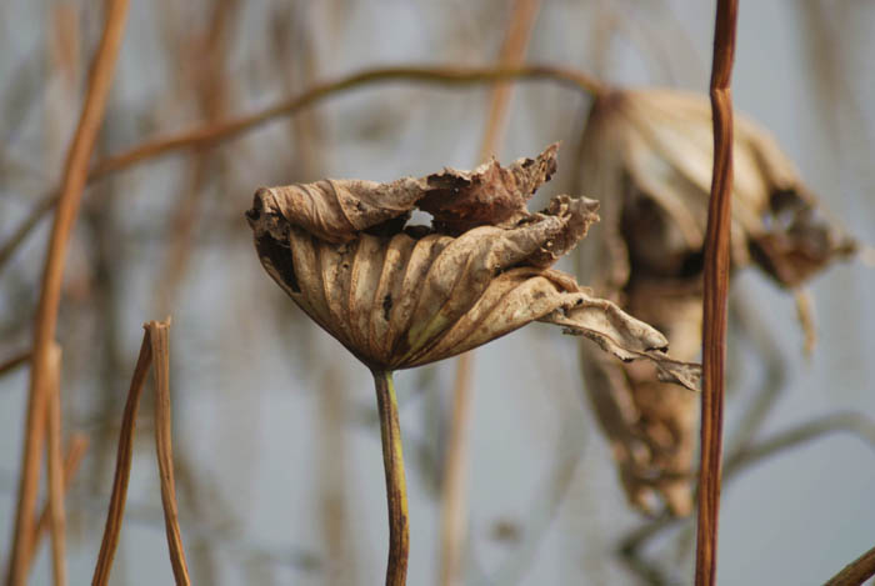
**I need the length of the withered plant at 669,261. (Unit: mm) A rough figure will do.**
311

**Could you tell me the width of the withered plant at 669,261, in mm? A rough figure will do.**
196

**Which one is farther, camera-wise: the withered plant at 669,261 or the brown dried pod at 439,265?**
withered plant

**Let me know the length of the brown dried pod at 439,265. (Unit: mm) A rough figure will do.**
184

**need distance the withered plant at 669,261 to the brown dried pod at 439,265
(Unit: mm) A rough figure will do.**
512

